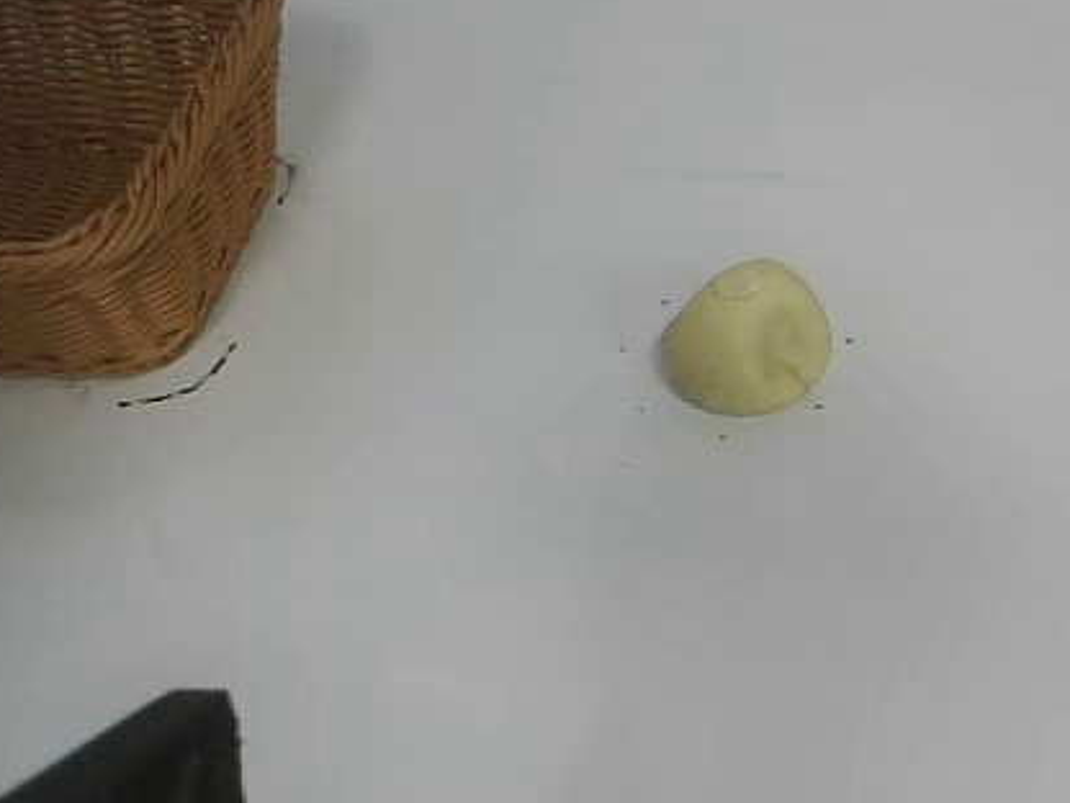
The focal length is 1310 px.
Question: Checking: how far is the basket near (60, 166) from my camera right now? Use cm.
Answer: Estimated at 59.4 cm.

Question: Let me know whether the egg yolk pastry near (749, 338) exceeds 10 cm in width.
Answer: No

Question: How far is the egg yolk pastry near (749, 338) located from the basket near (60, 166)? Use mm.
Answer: That's roughly 340 mm.

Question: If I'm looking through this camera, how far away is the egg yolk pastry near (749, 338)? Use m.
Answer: The depth is 0.470 m.

